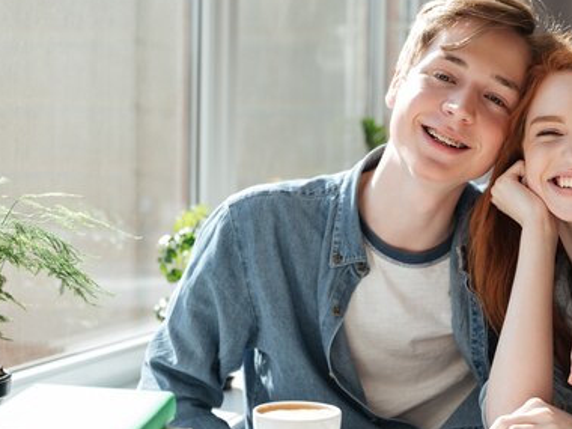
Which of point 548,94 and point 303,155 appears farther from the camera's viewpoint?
point 303,155

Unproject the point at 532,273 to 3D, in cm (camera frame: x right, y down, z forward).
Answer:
(36, 9, 151)

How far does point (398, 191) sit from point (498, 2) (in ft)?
1.16

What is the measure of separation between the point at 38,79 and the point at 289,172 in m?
1.06

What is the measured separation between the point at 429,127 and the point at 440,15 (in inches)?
8.2

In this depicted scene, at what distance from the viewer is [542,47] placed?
167cm

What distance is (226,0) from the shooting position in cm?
233

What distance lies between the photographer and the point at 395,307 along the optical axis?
1.64m

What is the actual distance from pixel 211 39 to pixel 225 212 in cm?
76

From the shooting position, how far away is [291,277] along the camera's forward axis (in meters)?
1.65

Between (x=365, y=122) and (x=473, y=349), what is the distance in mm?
1502

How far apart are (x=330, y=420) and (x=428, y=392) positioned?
59cm

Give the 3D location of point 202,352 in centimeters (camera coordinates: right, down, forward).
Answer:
(-13, 21, 158)

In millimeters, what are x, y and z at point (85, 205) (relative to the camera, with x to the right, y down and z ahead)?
(-376, -17, 1961)

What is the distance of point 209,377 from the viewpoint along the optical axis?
5.23 feet

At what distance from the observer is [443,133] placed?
1.59 meters

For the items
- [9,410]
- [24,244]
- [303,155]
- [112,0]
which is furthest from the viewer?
[303,155]

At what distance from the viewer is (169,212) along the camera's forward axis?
2.27 metres

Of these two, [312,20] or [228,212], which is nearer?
[228,212]

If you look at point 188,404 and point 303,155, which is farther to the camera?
point 303,155

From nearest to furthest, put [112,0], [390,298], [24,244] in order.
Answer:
[24,244] → [390,298] → [112,0]

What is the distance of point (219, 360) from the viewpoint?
5.32 feet

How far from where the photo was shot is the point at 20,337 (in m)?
1.78
